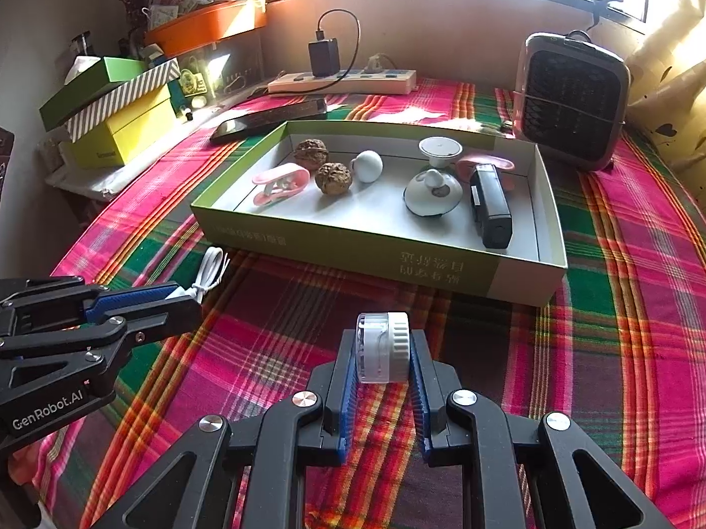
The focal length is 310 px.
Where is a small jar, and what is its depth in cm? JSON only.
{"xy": [383, 348], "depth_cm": 10.2}
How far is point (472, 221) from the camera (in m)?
0.213
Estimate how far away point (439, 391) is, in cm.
8.1
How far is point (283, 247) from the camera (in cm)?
18.5
